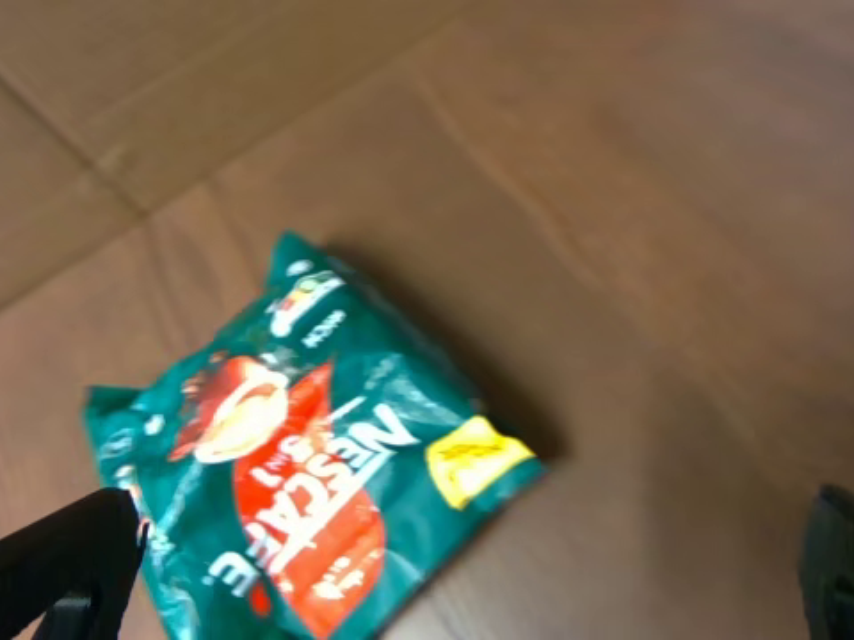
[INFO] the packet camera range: 29.8 cm
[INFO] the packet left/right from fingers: Left: 5.4 cm
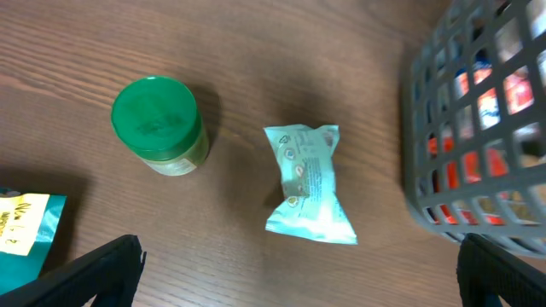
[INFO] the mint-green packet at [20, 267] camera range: 21.2 cm
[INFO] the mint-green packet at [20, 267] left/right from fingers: Left: 19.7 cm
